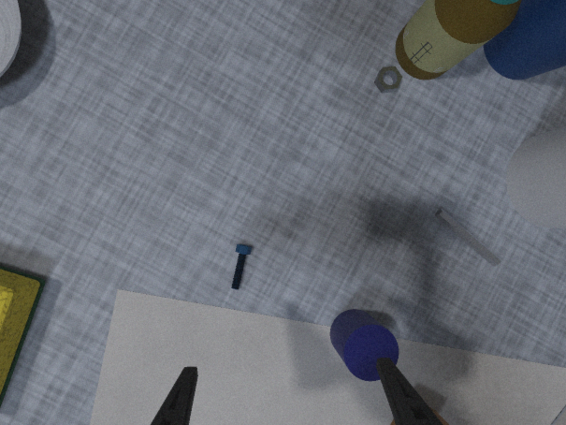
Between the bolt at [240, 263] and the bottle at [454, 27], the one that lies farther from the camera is the bolt.
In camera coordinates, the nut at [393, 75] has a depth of 28.4 centimetres.
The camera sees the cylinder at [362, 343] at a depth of 24.2 centimetres.
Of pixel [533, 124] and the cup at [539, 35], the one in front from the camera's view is the cup at [539, 35].
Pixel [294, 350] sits 27.9 centimetres from the camera.
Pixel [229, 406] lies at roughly 27.4 centimetres from the camera.
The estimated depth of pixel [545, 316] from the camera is 29.7 centimetres.
